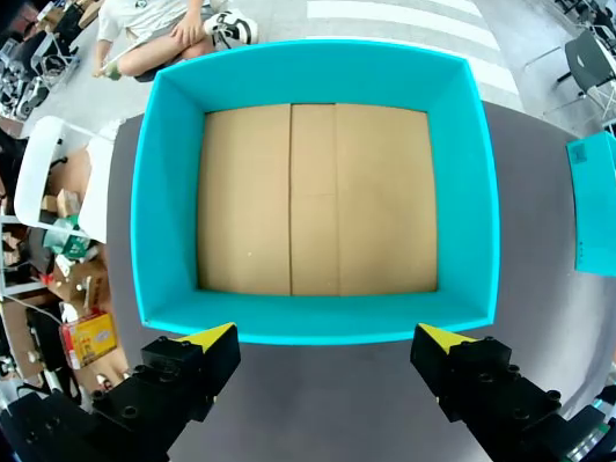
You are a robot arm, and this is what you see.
Prompt: Looking at this photo, what's the depth of the spot at pixel [369, 361]? Reply in plain English.
Response: The picture puts the spot at pixel [369, 361] at a depth of 13.0 inches.

Prompt: In terms of distance from the camera, does the spot at pixel [489, 89] exceed the spot at pixel [212, 176]?
Response: yep

Prompt: Find the depth of the spot at pixel [385, 155]. Reply in plain English.
Response: Along the camera's viewing axis, the spot at pixel [385, 155] is 12.9 inches out.

Prompt: Nearer to camera: the spot at pixel [497, 335], or the spot at pixel [490, 312]? Reply in plain English.
Response: The spot at pixel [497, 335] and the spot at pixel [490, 312] differ in depth, and the closer of them is the spot at pixel [490, 312].

Prompt: Find the depth of the spot at pixel [482, 330]. Reply in plain English.
Response: The spot at pixel [482, 330] sits 12.4 inches from the camera.

Prompt: Judging from the image, how far is the spot at pixel [489, 89] from the spot at pixel [212, 176]? Reply in plain English.
Response: Taking depth into account, the spot at pixel [489, 89] and the spot at pixel [212, 176] are 61.7 inches apart.

Prompt: Please compute the straight-line distance between the spot at pixel [497, 335] and the spot at pixel [490, 312]. Reply in plain English.
Response: The spot at pixel [497, 335] and the spot at pixel [490, 312] sit about 9.0 inches from each other.

Prompt: What's the distance between the spot at pixel [369, 361] and the spot at pixel [482, 330]? Reply in plain English.
Response: The actual distance between the spot at pixel [369, 361] and the spot at pixel [482, 330] is close to 8.1 inches.

